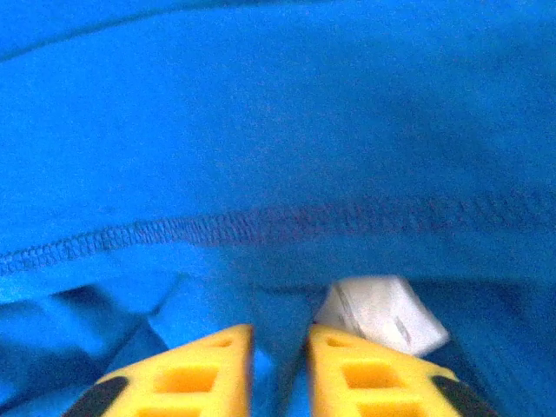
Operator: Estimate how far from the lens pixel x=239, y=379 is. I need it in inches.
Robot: 2.5
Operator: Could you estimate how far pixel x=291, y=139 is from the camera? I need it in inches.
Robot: 3.4
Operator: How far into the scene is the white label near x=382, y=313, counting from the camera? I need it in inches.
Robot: 3.3
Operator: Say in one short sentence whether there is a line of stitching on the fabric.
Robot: Yes, a line of stitching runs across the fabric.
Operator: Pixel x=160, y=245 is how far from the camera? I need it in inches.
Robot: 4.0
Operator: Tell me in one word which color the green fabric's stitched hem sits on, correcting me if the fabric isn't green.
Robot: Blue
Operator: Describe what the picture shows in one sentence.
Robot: A close-up of blue fabric with a stitched hem, a small white tag-like piece below it, and yellow gripper fingers at the bottom edge.
